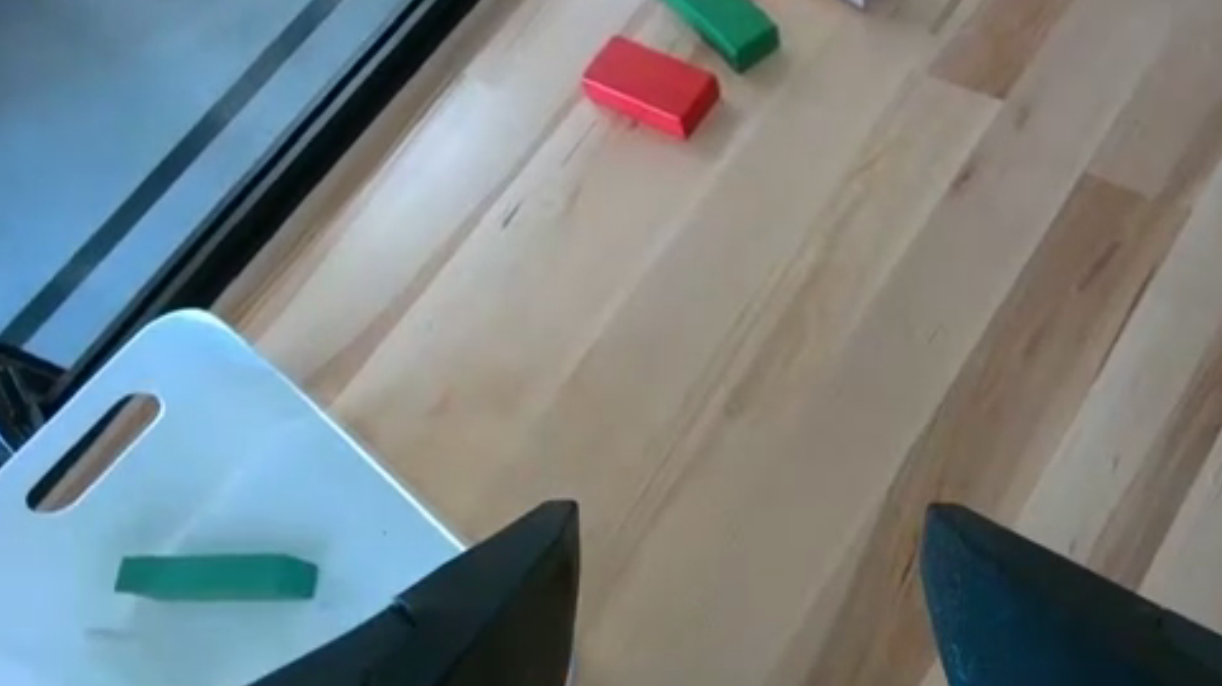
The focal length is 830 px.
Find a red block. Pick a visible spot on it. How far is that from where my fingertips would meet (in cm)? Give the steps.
Where the fingertips would meet: pixel (765, 545), depth ≈ 11.0 cm
Red block: pixel (641, 80), depth ≈ 38.6 cm
Ahead = object depth - fingertip depth = 38.6 - 11.0 = 27.6 cm
Right of the fingertips ≈ -3.2 cm
Down from the fingertips ≈ -17.0 cm
Distance = √(ahead² + right² + down²) = √(27.6² + (-3.2)² + (-17.0)²) = 32.6 cm
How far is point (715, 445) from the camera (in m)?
0.325
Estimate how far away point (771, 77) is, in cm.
38.8
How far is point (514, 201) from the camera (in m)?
0.390
